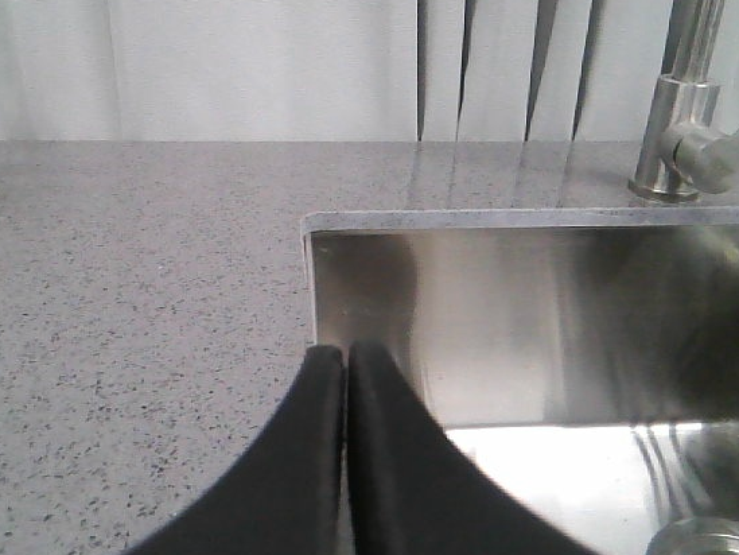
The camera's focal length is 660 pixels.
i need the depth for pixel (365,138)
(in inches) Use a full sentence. Pixel (365,138) has a depth from the camera of 24.9 inches.
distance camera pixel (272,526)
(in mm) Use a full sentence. The distance from the camera to pixel (272,526) is 67 millimeters.
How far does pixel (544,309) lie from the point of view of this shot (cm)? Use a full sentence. The depth of pixel (544,309) is 54.0 centimeters.
